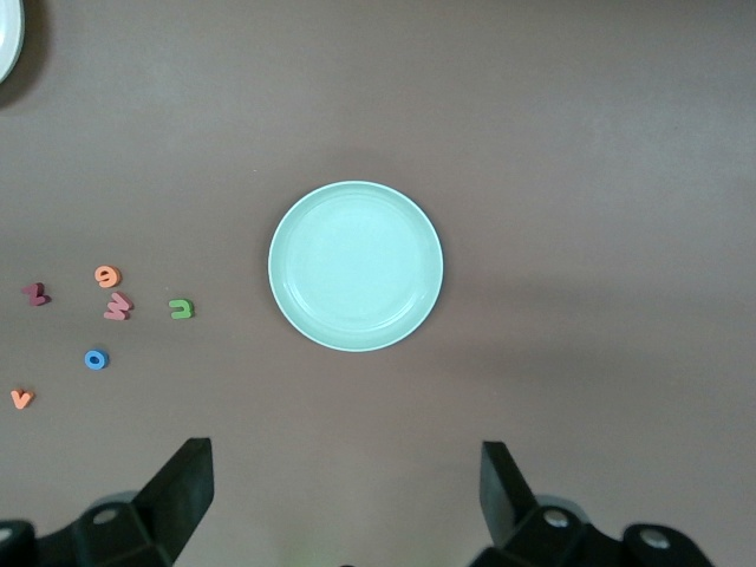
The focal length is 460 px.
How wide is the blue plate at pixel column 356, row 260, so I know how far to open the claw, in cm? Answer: 19.9
